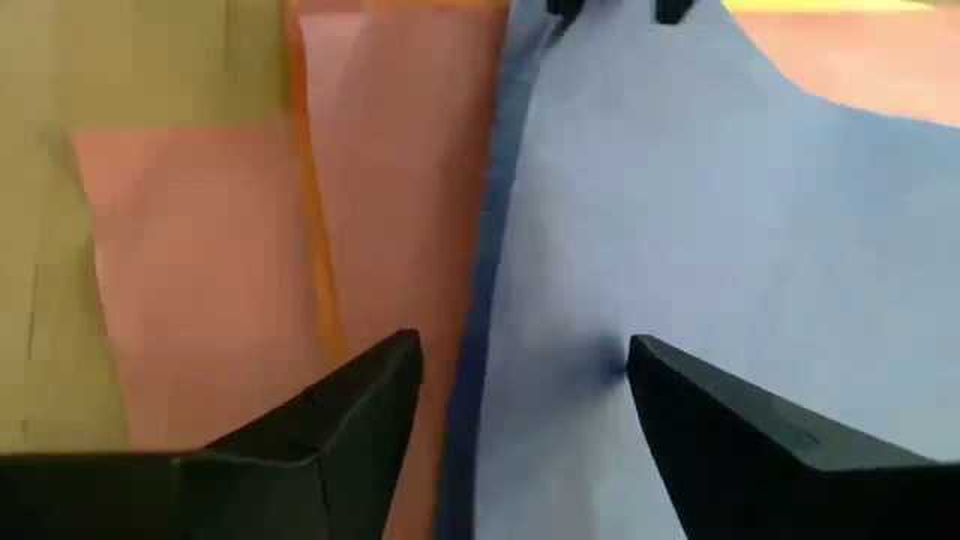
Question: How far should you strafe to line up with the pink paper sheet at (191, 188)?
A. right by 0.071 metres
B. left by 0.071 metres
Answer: B.

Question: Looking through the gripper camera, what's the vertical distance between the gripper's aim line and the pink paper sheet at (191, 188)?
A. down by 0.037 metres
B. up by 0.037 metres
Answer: B.

